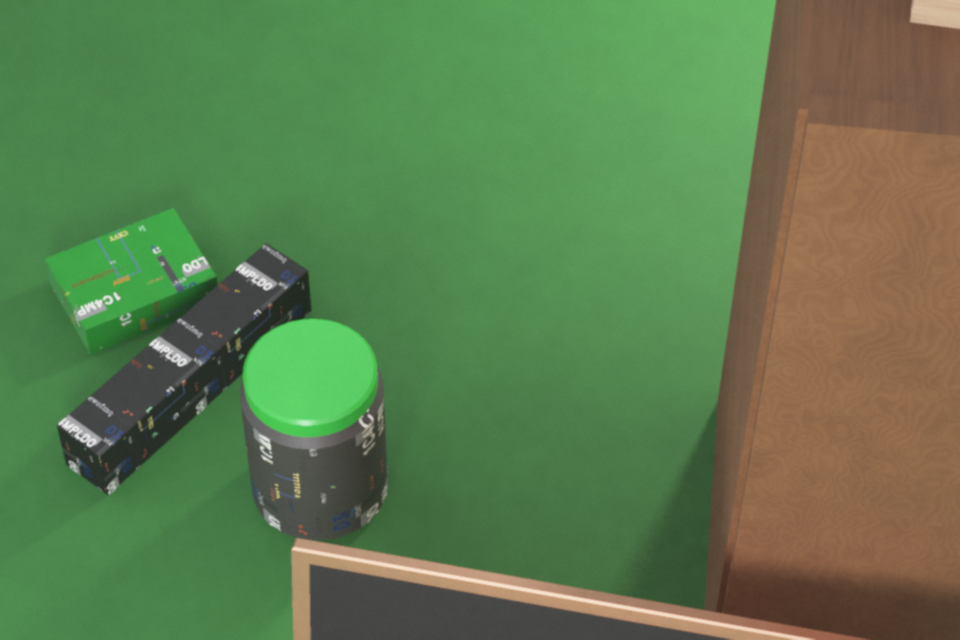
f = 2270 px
Input: When you look at this photo, can you tell me which of the two, the spot at column 408, row 546 or the spot at column 840, row 525, is positioned farther away from the camera that took it?
Output: The spot at column 408, row 546.
Input: What depth would a depth sensor at the camera report for the box at column 182, row 369? Roughly is fine.
Output: About 1.4m.
Input: Depth reading at the jar at column 315, row 429? Roughly is fine.
Output: About 1.3m.
Input: Report the depth value at the spot at column 221, row 339. Roughly is fine.
Output: About 1.4m.
Input: How far away does the spot at column 746, row 115 sit from the point where this was shot? Roughly is fine.
Output: About 1.6m.
Input: How far does the spot at column 349, row 132 lie from the point of view of this shot? Roughly is fine.
Output: About 1.6m.
Input: Less than 3m between the lens and the spot at column 6, row 601? (Y/N)
Output: Y.
Input: Estimate the distance between the camera and the spot at column 861, row 433. Roughly is fine.
Output: About 1.0m.
